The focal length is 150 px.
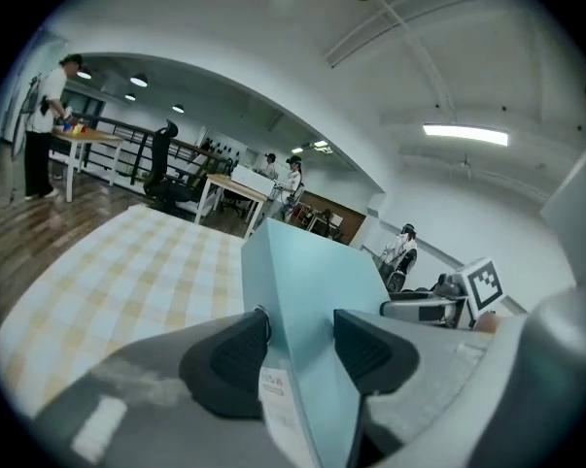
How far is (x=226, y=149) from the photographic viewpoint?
5.336 meters

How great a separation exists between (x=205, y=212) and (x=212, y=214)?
298mm

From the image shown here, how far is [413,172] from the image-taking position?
2708 millimetres

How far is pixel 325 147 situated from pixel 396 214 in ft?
9.491

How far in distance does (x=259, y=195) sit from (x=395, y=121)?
9.581ft

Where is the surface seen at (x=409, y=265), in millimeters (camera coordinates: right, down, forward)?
(1674, 445, 1747)

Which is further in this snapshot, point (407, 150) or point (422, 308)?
point (407, 150)

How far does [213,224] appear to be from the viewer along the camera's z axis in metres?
2.178

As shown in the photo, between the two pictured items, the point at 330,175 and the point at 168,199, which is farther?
the point at 330,175

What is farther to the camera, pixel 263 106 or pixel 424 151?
pixel 263 106

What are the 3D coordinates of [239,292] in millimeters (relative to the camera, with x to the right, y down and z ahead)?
(-119, 129, 302)

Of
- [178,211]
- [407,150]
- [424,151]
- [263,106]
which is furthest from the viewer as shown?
[263,106]

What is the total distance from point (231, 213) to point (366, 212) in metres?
3.383

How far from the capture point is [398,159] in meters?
2.874

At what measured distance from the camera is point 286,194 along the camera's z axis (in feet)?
8.705

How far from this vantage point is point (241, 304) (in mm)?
275

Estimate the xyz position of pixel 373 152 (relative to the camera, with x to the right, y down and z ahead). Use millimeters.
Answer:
(1673, -1721, 2636)

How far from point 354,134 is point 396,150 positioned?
134.2 cm

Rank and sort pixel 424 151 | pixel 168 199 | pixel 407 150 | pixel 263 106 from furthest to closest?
pixel 263 106, pixel 407 150, pixel 424 151, pixel 168 199

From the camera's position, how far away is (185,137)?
15.484ft

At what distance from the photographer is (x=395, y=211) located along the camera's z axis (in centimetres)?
295.9

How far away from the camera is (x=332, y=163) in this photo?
5.558 meters

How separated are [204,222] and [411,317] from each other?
8.101ft
